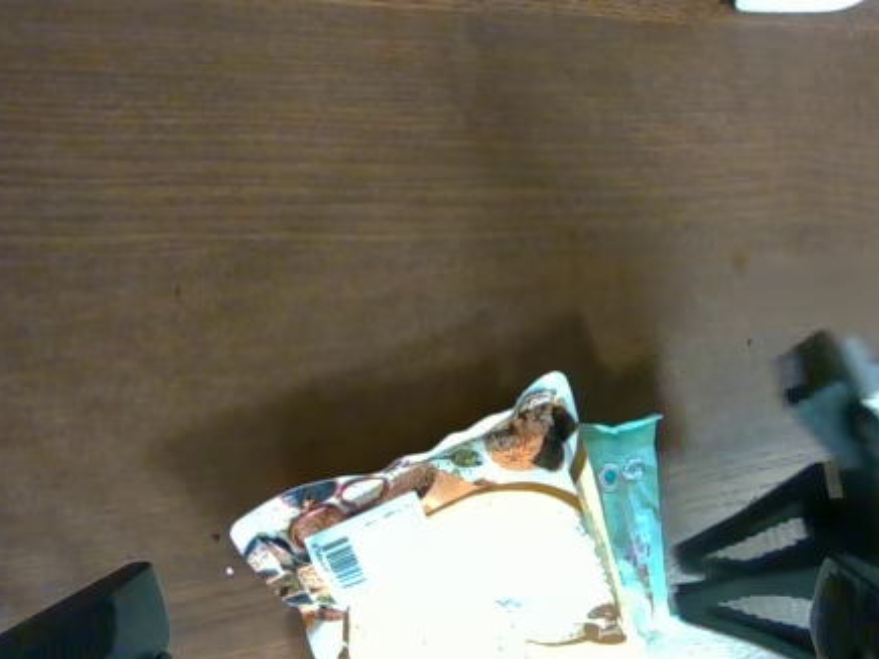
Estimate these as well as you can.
<question>What's the lateral misalignment of the small barcode at 337,551 relative to the jaws?</question>
<answer>Approximately 2.4 inches to the left.</answer>
<question>Project the fingertip-to-small barcode at 337,551 vector onto the approach axis: how long is it?</question>
<answer>5.2 inches more.</answer>
